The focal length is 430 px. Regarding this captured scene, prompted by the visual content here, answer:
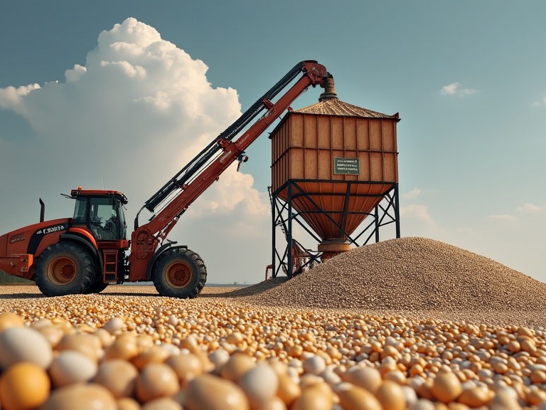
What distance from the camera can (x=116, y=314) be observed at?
19.0 feet

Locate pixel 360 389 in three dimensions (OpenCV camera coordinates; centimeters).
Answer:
(43, 91, 213)

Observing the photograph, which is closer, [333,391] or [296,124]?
[333,391]

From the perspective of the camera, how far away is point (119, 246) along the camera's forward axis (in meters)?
10.5

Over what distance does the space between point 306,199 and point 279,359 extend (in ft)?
39.3

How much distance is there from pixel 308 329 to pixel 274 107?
9132mm

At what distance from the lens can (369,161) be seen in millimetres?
15078

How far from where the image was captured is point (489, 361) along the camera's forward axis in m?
3.91

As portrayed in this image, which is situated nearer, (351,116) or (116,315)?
(116,315)

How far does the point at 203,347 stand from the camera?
3.34 metres

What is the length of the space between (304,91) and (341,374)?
12.0 metres

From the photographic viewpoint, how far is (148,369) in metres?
1.86

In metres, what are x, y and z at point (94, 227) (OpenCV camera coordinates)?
(-4.46, 0.56, 10.53)

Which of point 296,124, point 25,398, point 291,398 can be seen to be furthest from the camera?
point 296,124

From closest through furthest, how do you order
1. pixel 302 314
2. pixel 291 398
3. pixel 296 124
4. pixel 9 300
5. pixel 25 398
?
pixel 25 398, pixel 291 398, pixel 302 314, pixel 9 300, pixel 296 124

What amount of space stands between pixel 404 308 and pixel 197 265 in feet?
16.0

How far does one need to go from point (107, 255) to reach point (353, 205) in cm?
880

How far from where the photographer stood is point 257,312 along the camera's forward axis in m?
7.04

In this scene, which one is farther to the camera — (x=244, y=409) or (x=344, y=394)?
(x=344, y=394)

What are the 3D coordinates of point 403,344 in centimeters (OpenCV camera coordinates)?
(134, 144, 443)

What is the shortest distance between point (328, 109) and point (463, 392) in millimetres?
13954

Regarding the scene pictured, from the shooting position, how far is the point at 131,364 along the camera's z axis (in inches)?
81.7

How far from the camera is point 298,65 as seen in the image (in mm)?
13655
